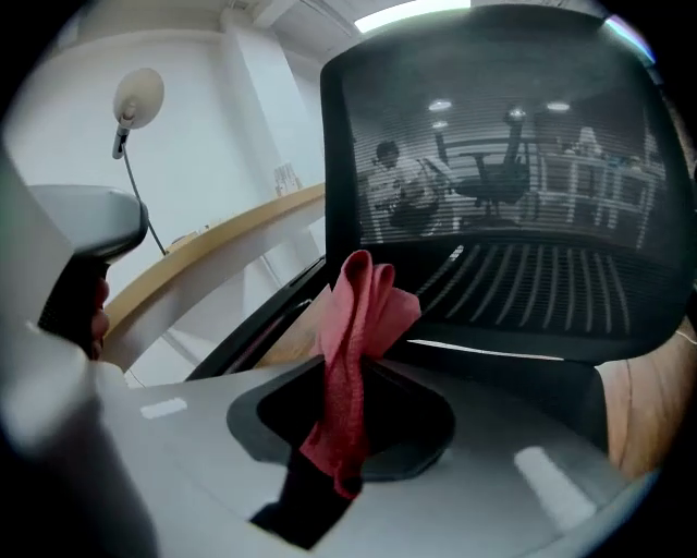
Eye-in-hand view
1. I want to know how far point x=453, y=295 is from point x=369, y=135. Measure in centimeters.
20.4
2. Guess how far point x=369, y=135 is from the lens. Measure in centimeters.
15.4
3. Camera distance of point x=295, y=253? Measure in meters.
1.467
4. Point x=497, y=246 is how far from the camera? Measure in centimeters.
12.5
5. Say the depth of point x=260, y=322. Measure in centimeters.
15.0
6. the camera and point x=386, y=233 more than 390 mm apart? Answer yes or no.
no
